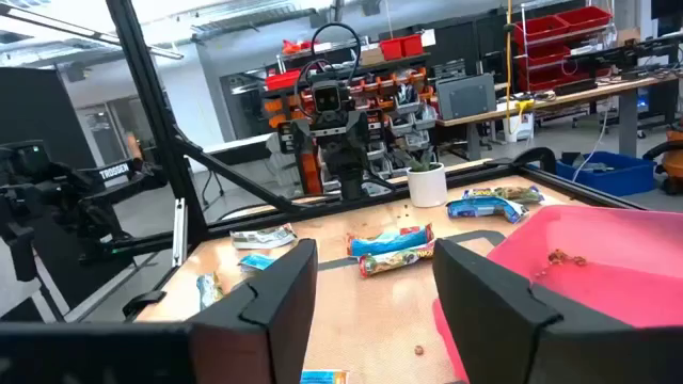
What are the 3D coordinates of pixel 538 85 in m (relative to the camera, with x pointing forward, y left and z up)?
(4.372, -2.496, 1.382)

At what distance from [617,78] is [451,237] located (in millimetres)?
2870

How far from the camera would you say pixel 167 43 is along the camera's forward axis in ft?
16.510

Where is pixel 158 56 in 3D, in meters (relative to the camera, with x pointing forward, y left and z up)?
(5.014, 2.697, 2.023)

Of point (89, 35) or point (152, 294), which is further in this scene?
point (89, 35)

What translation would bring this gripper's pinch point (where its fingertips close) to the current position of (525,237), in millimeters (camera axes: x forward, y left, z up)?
(282, -197, -31)

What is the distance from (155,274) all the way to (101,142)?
9.829 feet

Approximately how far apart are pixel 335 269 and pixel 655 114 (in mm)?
4530

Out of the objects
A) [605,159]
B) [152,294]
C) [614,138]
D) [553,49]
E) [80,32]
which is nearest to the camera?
[152,294]

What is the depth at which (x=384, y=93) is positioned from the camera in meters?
2.297

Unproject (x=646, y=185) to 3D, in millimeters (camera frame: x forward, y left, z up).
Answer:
(2408, -2138, 64)

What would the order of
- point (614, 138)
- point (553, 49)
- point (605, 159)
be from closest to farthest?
point (605, 159), point (614, 138), point (553, 49)

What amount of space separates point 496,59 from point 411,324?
486.1 cm

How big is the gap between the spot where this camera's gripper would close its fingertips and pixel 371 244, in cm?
42.0

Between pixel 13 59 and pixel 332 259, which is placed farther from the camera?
pixel 13 59

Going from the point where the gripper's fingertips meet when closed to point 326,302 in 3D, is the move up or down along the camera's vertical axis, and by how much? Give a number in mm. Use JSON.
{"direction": "down", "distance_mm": 121}

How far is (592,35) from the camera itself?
13.794 ft

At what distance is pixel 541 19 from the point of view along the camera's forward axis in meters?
4.379

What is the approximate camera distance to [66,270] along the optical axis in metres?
2.391

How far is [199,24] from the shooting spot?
15.509 feet

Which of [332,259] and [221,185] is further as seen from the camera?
[221,185]

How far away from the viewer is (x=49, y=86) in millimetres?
2538

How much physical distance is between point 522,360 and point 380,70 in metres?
2.368

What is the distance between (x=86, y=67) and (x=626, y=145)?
618.5 cm

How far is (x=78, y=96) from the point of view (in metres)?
4.671

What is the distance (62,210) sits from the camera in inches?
27.29

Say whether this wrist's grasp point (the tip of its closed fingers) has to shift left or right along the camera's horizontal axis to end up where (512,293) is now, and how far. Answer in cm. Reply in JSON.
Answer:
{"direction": "right", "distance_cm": 2.4}
